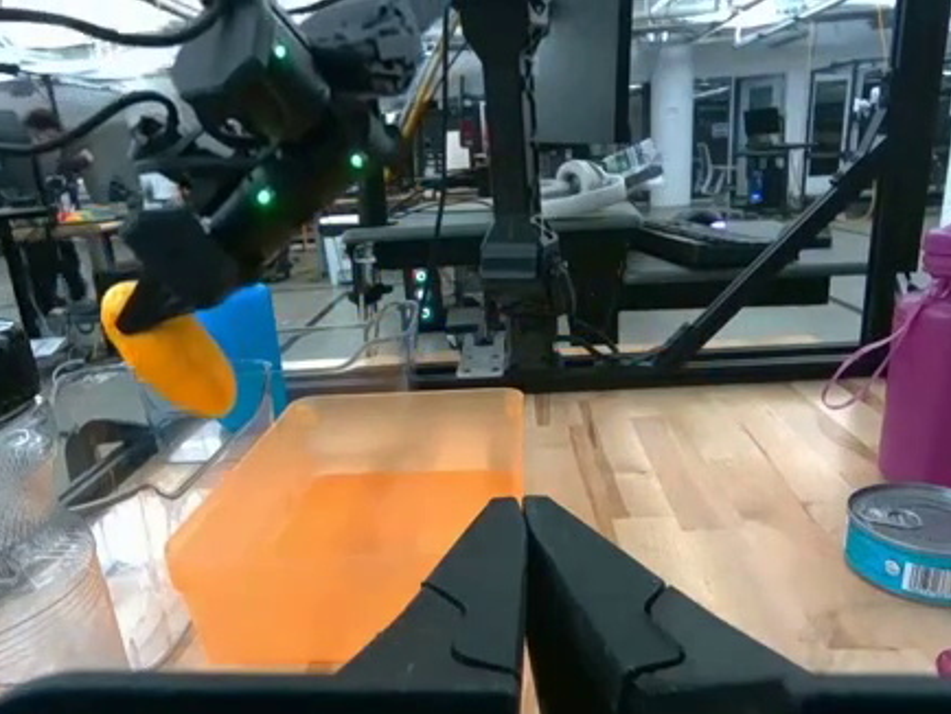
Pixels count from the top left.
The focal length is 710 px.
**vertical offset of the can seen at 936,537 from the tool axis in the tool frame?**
0.147 m down

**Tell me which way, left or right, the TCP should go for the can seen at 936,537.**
right

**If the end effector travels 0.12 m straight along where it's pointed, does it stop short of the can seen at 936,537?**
yes

